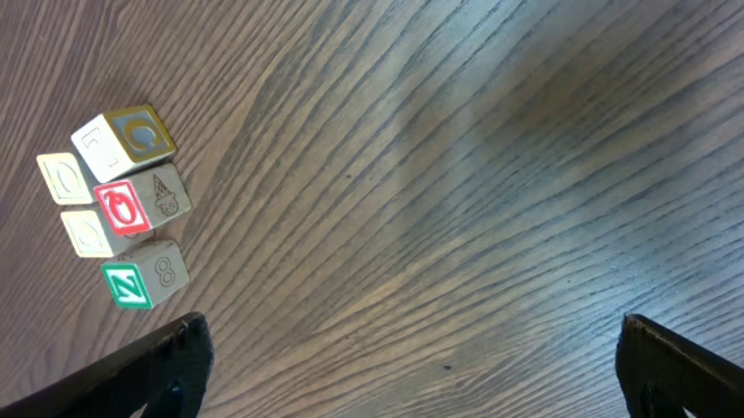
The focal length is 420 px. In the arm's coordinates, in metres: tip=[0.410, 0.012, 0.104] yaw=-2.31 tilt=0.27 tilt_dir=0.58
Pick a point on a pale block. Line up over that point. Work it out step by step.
Pale block: at (146, 274)
Where the gripper would land: (475, 177)
Offset right in the picture ≈ -0.189 m
Offset up in the picture ≈ -0.075 m
Picture right, in the arm's axes = (cos(yaw), sin(yaw)) = (cos(-2.31), sin(-2.31)) = (-0.674, -0.739)
Picture up, in the arm's axes = (-sin(yaw), cos(yaw)) = (0.739, -0.674)
Move = offset right × picture right + offset up × picture up = -0.189 × (-0.674, -0.739) + (-0.075) × (0.739, -0.674) = (0.072, 0.190) m
Goal = tip + move = (0.410, 0.012) + (0.072, 0.190) = (0.482, 0.202) m
Length of the move = √(0.072² + 0.190²) = 0.203 m
Lined up to begin with (within 0.02 m)? 0.203 ≥ 0.02, so no
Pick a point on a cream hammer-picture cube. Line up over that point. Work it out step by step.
Cream hammer-picture cube: at (122, 140)
Where the gripper would land: (475, 177)
Offset right in the picture ≈ -0.177 m
Offset up in the picture ≈ 0.010 m
Picture right, in the arm's axes = (cos(yaw), sin(yaw)) = (cos(-2.31), sin(-2.31)) = (-0.674, -0.739)
Picture up, in the arm's axes = (-sin(yaw), cos(yaw)) = (0.739, -0.674)
Move = offset right × picture right + offset up × picture up = -0.177 × (-0.674, -0.739) + 0.010 × (0.739, -0.674) = (0.127, 0.124) m
Goal = tip + move = (0.410, 0.012) + (0.127, 0.124) = (0.537, 0.136) m
Length of the move = √(0.127² + 0.124²) = 0.177 m
Lined up to begin with (within 0.02 m)? 0.177 ≥ 0.02, so no
